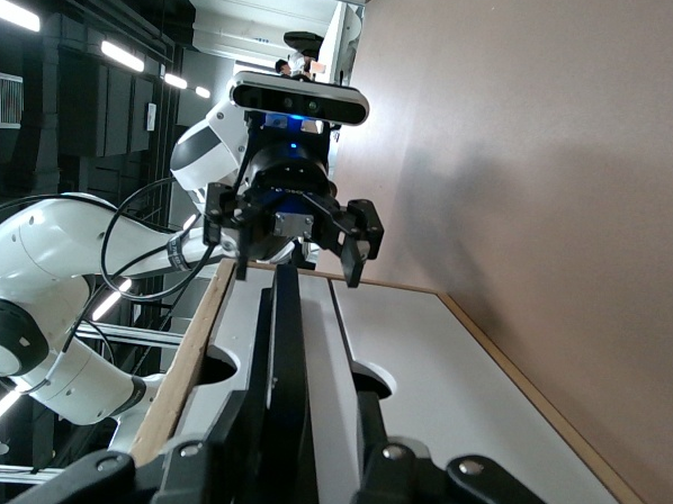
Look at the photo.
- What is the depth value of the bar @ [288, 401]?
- Around 5.7in
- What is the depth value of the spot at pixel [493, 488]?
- Around 3.9in
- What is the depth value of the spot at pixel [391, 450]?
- Around 4.5in
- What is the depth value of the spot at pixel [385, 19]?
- Around 36.3in
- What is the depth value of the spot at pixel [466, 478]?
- Around 4.1in
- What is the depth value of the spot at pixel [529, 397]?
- Around 9.1in
